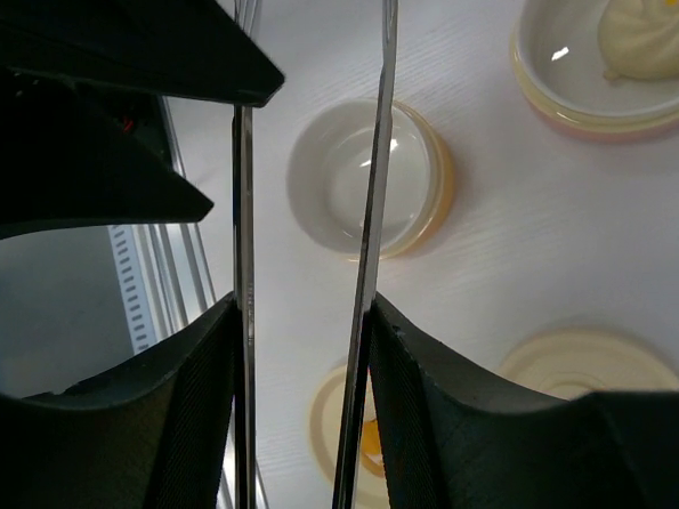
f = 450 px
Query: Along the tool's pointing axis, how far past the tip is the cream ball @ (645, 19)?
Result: Approx. 15.3 cm.
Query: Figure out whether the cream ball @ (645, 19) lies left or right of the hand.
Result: Right.
